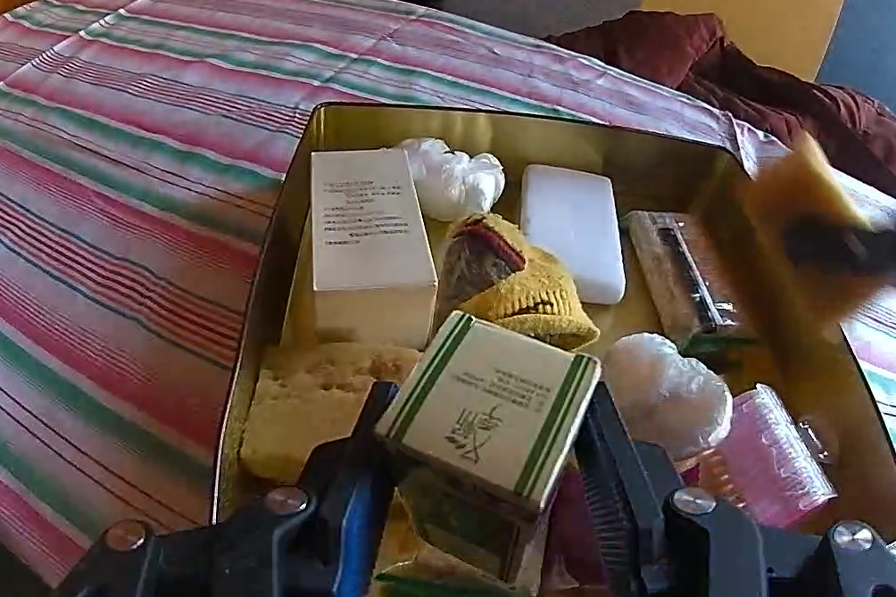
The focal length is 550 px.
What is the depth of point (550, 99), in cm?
45.9
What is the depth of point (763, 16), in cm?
87.3
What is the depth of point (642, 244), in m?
0.318
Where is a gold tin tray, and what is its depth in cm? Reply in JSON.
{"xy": [656, 172], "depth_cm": 36.0}
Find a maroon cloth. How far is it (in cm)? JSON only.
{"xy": [680, 52], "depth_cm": 61.0}
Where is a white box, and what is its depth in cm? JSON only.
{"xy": [373, 269], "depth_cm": 21.6}
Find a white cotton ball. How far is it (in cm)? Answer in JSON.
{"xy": [670, 398], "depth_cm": 21.0}
